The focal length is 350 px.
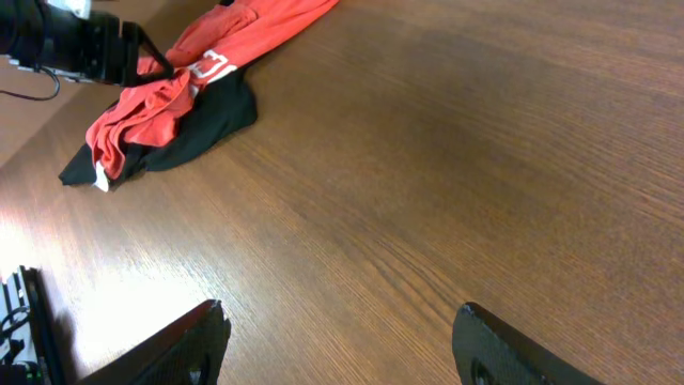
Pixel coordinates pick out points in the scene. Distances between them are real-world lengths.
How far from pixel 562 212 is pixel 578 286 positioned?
5.9 centimetres

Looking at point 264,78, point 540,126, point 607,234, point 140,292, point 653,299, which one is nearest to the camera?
point 653,299

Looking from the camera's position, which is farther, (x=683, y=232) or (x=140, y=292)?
(x=140, y=292)

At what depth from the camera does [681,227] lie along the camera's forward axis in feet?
0.805

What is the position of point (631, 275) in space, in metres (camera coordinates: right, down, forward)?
(0.207, 0.059, 0.243)

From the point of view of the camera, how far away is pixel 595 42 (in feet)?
1.099

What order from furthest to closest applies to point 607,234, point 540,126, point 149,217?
point 149,217, point 540,126, point 607,234

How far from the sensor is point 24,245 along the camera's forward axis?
55.0 centimetres

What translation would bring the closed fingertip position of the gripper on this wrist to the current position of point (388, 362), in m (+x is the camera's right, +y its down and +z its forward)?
(0.040, 0.101, 0.180)

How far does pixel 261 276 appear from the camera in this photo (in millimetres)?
356

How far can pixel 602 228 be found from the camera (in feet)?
0.863

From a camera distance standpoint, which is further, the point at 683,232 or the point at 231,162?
the point at 231,162

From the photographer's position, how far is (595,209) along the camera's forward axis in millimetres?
270

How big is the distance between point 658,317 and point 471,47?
0.301 meters

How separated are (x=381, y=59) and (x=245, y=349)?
363 mm

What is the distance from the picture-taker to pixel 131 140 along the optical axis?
493 mm

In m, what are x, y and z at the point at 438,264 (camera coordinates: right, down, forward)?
(0.085, 0.063, 0.296)

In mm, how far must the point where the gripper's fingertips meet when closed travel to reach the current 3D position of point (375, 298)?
218

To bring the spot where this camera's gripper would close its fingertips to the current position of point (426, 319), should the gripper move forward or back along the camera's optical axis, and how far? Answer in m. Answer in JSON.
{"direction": "forward", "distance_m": 0.184}

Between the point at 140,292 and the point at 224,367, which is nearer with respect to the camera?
the point at 224,367

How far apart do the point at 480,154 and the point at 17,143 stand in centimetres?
89.4

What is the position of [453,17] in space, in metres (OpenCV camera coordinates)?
(0.140, -0.213, 0.422)

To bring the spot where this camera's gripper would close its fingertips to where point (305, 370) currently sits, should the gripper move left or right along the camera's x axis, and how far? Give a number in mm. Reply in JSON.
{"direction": "left", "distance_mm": 29}

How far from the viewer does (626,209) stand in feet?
0.862

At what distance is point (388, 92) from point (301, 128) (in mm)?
114

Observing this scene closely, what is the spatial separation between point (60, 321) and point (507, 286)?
52.5 centimetres

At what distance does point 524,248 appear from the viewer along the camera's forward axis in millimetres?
277
